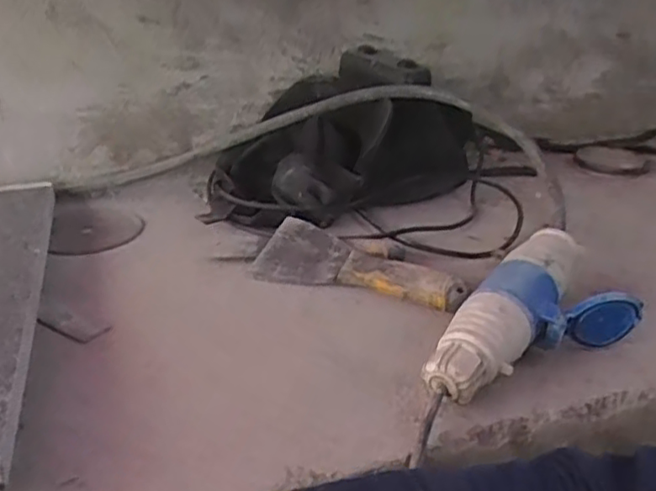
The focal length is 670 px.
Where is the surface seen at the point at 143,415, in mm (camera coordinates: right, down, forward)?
(-112, 103, 406)

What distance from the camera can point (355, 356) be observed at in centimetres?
46.3

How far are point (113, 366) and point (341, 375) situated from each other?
0.503 feet

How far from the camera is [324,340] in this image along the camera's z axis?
48.2 cm

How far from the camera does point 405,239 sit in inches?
24.14

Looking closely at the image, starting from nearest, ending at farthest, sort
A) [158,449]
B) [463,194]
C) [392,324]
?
[158,449], [392,324], [463,194]

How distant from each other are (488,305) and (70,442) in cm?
26.4

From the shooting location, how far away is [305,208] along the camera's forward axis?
64.8cm

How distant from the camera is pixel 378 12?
790 millimetres

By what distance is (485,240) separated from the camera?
629mm

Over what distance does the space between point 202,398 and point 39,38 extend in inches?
17.05

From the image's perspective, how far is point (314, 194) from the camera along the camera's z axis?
63.8cm

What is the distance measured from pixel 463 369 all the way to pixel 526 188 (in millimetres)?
452

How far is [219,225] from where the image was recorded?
654mm

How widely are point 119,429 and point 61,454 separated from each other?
0.03 metres

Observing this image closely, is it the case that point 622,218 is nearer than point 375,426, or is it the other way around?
point 375,426

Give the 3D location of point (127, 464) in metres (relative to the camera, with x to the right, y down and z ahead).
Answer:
(-0.111, 0.121, 0.370)

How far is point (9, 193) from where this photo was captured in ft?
2.17

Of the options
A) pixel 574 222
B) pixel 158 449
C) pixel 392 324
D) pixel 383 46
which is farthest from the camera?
pixel 383 46

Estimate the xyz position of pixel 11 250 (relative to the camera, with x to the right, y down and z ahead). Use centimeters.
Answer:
(-24.9, 0.4, 52.7)

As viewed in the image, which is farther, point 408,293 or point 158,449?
point 408,293

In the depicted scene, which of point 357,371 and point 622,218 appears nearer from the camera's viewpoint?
point 357,371

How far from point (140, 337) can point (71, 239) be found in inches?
7.50
